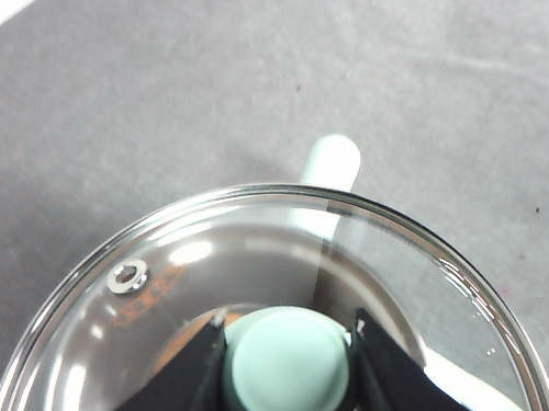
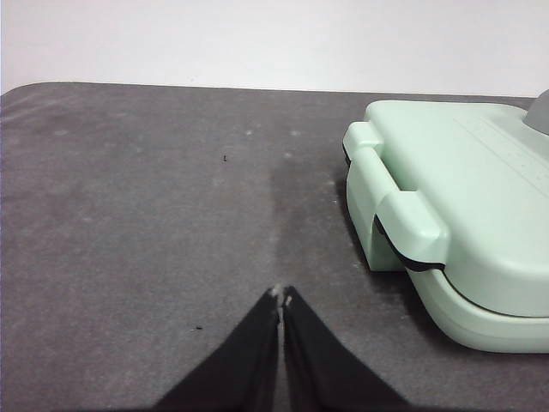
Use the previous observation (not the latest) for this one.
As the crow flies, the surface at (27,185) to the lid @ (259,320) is 36.0 centimeters.
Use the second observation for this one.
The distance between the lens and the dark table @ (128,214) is 35.6 centimeters.
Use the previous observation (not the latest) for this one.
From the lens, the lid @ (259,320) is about 10.6 centimeters away.
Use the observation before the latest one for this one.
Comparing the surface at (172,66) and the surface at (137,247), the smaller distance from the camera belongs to the surface at (137,247).
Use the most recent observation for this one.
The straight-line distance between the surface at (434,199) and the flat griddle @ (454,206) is 1.4 centimeters.
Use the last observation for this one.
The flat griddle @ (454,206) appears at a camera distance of 23.1 centimeters.
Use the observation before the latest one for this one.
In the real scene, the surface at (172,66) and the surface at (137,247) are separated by 35.2 centimeters, point to point.
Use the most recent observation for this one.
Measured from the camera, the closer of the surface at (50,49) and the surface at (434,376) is the surface at (434,376).
